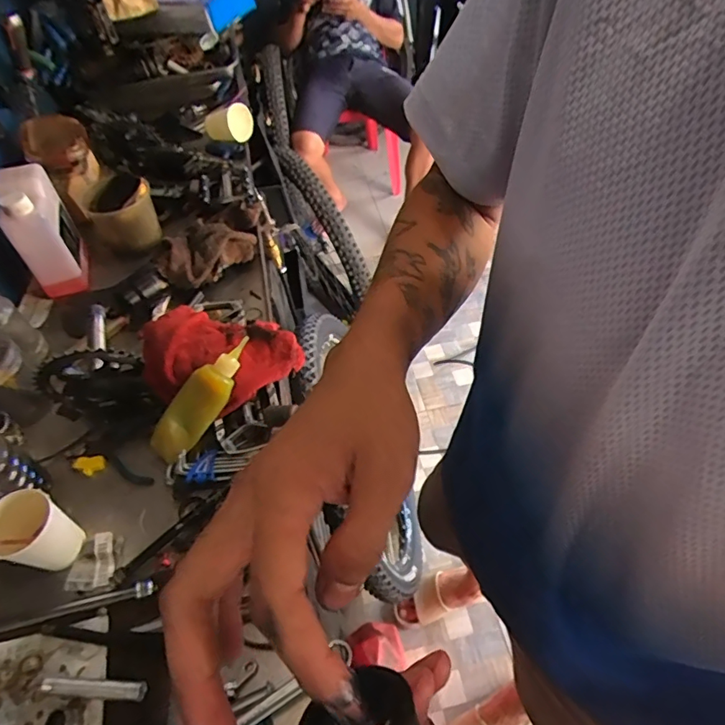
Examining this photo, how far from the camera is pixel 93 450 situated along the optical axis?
639 millimetres

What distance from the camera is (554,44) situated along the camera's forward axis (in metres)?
0.244

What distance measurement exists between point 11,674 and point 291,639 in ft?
1.681

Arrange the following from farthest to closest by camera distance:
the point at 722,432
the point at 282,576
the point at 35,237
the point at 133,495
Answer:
the point at 35,237 → the point at 133,495 → the point at 722,432 → the point at 282,576

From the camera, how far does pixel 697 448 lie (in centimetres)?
20.7

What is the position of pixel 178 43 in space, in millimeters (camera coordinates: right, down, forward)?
(-440, -765, 1172)

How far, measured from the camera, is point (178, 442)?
0.610m

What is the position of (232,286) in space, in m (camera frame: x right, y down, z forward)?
(-0.220, -0.128, 0.826)

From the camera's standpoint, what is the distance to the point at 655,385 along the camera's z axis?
0.709ft

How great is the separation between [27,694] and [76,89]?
114.9 cm

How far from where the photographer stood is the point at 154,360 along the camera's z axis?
2.054 ft

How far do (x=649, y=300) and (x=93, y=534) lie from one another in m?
0.605

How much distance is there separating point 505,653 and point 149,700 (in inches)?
40.52

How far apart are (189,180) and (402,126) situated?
1.391 m

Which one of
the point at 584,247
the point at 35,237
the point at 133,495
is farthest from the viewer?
the point at 35,237

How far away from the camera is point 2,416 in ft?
1.930

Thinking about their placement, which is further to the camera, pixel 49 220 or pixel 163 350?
pixel 49 220

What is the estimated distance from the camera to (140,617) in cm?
51.2

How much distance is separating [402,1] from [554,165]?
2680 mm

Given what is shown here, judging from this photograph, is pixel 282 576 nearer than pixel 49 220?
Yes

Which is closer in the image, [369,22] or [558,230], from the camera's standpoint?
[558,230]

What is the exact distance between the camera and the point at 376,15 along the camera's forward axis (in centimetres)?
197.9

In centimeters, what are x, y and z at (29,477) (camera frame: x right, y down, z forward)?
(-38.5, 13.3, 56.5)
